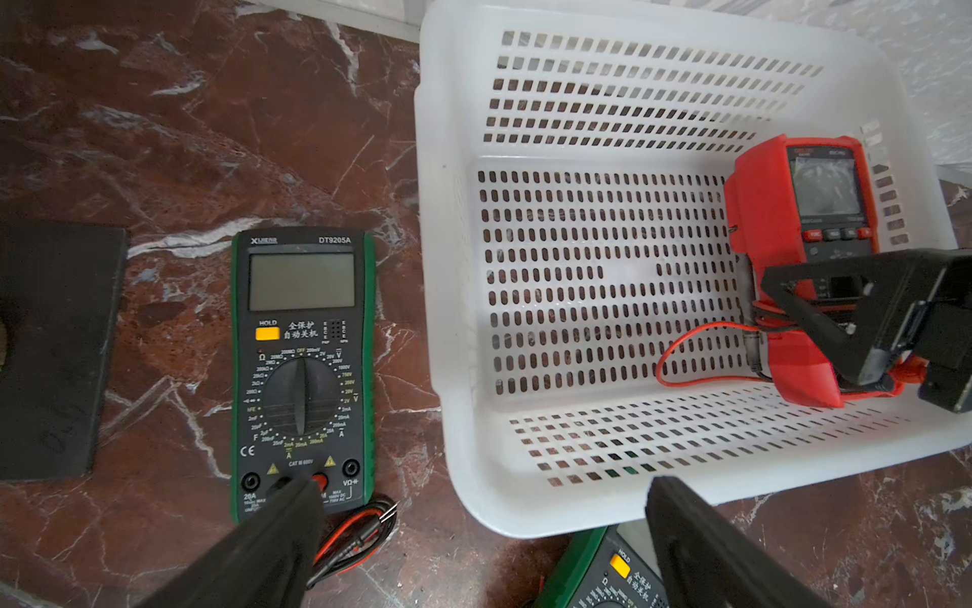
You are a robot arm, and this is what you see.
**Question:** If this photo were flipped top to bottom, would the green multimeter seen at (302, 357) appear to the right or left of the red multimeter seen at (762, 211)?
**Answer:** left

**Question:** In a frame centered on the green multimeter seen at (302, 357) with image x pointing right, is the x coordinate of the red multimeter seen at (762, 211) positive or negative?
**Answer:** positive

